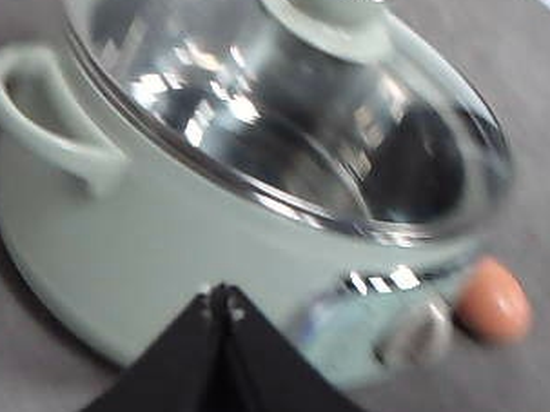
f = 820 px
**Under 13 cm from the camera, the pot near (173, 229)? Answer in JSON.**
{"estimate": false}

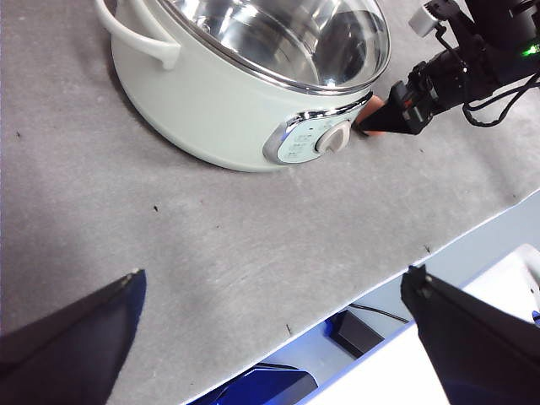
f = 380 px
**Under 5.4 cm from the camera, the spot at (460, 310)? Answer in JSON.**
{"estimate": false}

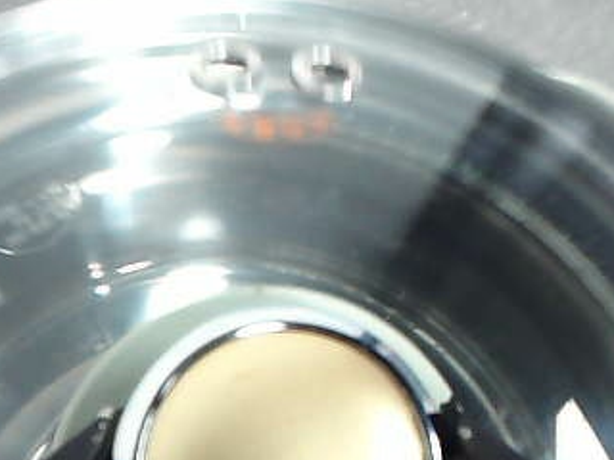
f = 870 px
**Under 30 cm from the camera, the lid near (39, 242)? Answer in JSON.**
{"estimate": true}

